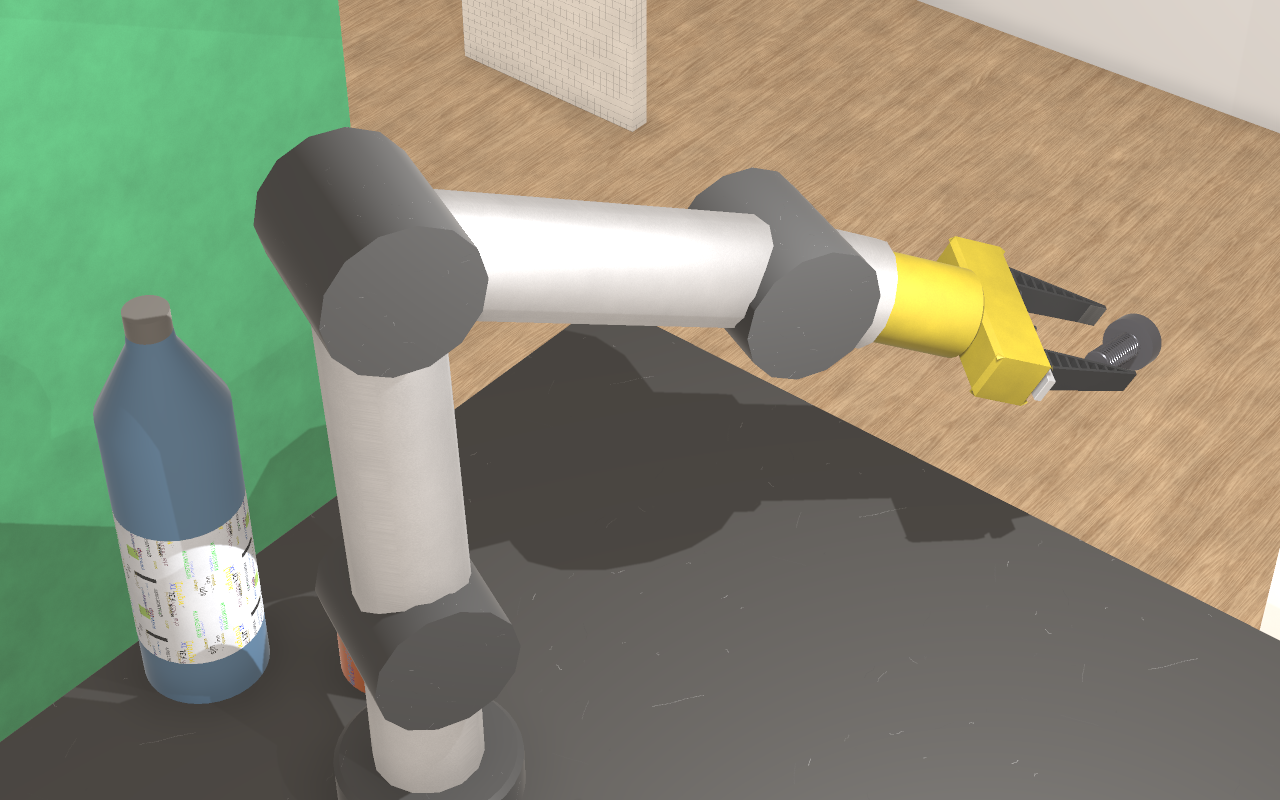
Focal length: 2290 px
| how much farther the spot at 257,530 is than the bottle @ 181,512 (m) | 0.7 |
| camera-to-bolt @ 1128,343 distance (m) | 1.6 |
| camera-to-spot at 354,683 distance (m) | 1.6 |
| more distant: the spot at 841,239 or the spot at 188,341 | spot at 188,341 |
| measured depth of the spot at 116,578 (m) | 2.1 |
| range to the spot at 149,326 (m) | 1.4 |
